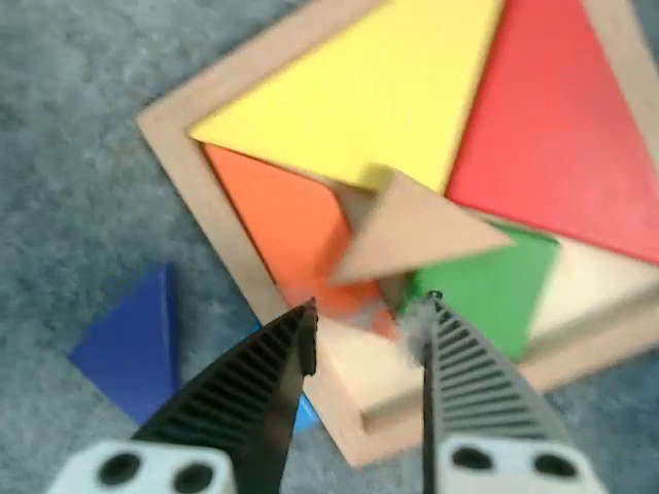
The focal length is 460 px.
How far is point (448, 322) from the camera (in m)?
0.11
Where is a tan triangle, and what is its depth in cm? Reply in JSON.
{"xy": [413, 228], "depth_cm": 11.8}
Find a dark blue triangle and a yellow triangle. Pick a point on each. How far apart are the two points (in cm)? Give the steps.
Dark blue triangle: at (127, 355), depth ≈ 14.2 cm
Yellow triangle: at (383, 95), depth ≈ 11.7 cm
Offset in the image plane ≈ 10.3 cm
Depth offset = 14.2 − 11.7 = 2.5 cm
Straight-line distance = √(offset in the image plane² + depth offset²) = √(10.3² + 2.5²) = 10.6 cm
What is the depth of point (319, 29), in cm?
11.5
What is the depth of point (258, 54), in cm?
11.8
